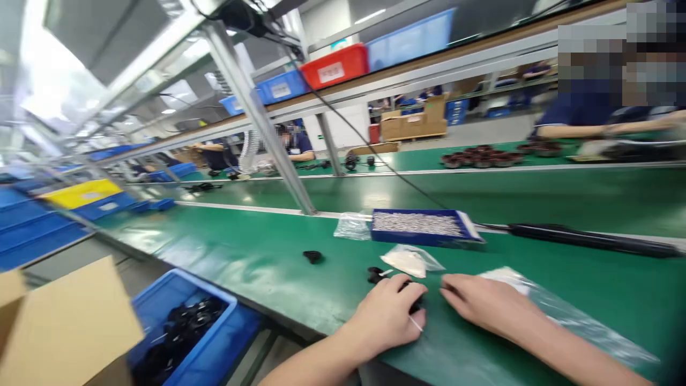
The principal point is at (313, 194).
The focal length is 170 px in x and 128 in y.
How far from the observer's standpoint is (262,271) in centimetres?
51.4

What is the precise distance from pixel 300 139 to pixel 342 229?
51.73 inches

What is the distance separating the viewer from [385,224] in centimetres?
51.5

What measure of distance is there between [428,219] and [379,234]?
0.157 meters

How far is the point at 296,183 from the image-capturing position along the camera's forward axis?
618mm

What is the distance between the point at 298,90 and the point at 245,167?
91.0 centimetres

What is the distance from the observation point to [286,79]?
15.54 inches

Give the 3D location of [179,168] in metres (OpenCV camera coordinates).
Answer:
(-1.694, -0.429, 2.155)

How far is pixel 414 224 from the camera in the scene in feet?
1.618

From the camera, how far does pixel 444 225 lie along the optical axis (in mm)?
471

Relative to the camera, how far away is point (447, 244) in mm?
430

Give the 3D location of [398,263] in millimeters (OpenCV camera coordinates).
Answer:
(200, 216, 398)

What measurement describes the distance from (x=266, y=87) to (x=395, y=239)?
2.070 feet

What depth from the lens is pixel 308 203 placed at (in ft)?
2.262

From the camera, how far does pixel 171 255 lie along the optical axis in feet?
2.262

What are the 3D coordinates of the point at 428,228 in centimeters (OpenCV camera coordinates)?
(31.7, 12.6, 47.1)

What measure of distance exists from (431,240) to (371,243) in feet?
0.510
